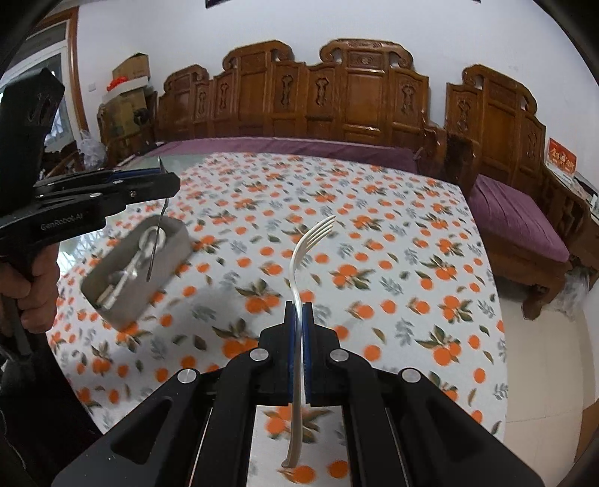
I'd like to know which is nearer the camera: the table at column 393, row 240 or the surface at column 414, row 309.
The surface at column 414, row 309.

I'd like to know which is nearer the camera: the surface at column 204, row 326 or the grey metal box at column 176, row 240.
The surface at column 204, row 326.

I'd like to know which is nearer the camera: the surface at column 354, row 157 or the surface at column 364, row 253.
The surface at column 364, row 253.

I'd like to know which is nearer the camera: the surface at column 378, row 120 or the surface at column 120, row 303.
The surface at column 120, row 303.

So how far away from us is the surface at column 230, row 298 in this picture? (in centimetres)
30.2 centimetres.

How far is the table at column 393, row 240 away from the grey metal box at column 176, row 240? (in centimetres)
35.9 centimetres.

